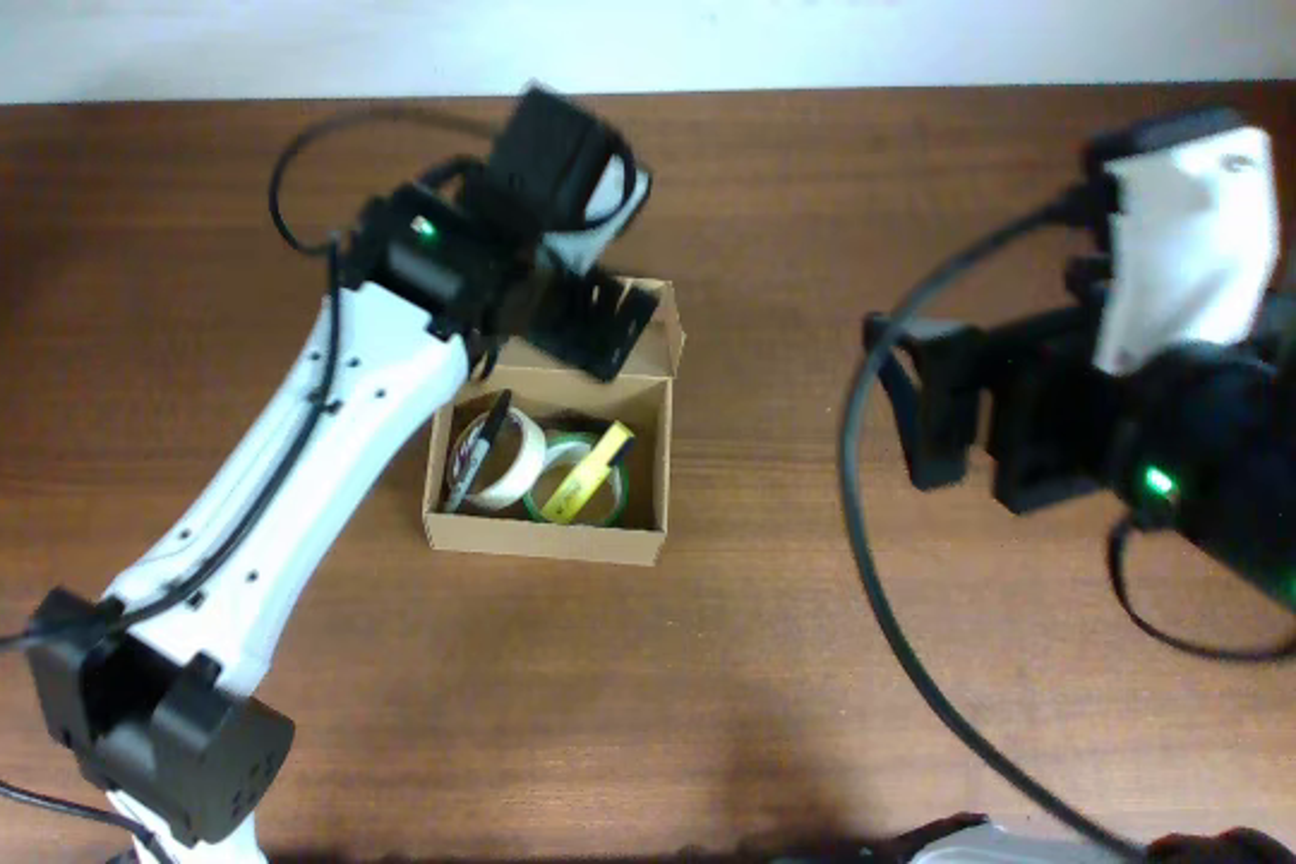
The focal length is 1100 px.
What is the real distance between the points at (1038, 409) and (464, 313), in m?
0.231
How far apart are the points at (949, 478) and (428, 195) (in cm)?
25.7
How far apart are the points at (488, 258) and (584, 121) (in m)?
0.098
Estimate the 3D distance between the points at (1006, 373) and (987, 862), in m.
0.357
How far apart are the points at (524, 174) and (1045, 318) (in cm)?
25.4
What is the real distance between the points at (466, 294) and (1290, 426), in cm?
30.3
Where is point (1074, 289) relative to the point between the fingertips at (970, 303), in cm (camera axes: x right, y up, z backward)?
4.8, 0.7, -0.6
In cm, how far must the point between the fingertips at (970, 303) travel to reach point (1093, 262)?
5.1
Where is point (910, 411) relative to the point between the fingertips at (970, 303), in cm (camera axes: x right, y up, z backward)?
-3.9, -4.7, 3.8
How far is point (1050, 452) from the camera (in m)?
0.387
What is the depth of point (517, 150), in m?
0.538
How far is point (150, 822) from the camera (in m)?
0.519
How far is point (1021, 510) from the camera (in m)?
0.397
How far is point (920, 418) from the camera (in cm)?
39.9
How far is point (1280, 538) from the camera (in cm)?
31.2
